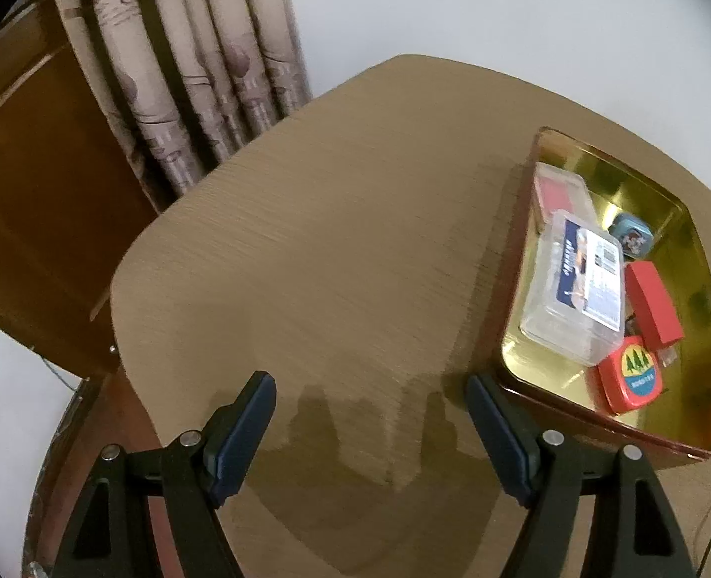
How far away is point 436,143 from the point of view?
0.286 meters

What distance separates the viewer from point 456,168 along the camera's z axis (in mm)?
263

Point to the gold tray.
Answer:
(617,420)

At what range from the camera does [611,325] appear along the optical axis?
0.123 m

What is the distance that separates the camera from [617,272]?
5.46 inches

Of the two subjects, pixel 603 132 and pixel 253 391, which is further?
pixel 603 132

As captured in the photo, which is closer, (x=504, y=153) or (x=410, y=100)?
(x=504, y=153)

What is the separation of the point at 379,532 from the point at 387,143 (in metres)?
0.329

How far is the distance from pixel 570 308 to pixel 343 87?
1.398ft

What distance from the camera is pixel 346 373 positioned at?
0.580ft

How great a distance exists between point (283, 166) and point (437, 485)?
0.304 metres

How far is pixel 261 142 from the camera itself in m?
0.330

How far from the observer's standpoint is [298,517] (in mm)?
134

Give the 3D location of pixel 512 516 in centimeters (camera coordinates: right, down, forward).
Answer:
(8.4, 12.6, 11.7)

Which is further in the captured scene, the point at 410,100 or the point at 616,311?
the point at 410,100

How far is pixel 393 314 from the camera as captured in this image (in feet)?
0.634

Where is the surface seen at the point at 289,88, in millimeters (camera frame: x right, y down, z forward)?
(-173, -503, 643)

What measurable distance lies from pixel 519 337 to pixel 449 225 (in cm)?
10.2
